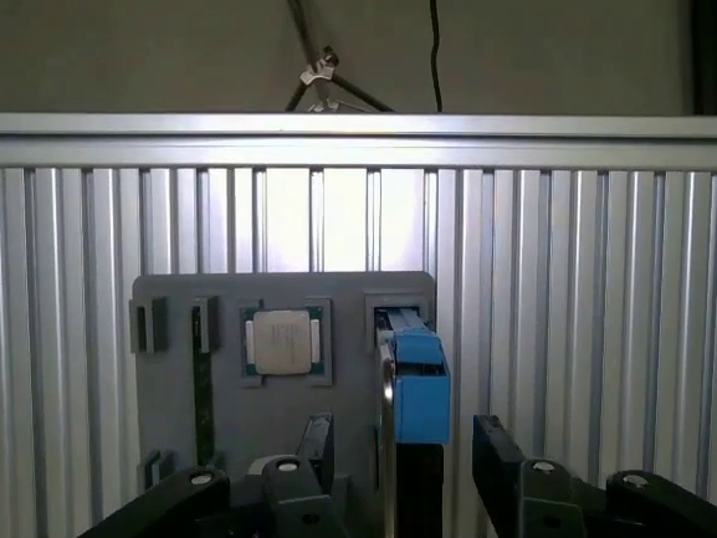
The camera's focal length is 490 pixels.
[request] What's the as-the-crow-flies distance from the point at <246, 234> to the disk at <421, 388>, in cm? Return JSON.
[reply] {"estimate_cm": 19.7}
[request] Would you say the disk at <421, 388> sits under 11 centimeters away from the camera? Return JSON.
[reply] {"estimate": false}
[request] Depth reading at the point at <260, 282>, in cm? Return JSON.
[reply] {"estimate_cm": 33.1}
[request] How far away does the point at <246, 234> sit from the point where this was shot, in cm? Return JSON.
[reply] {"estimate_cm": 33.9}
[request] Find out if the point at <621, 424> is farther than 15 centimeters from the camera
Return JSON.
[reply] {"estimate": true}
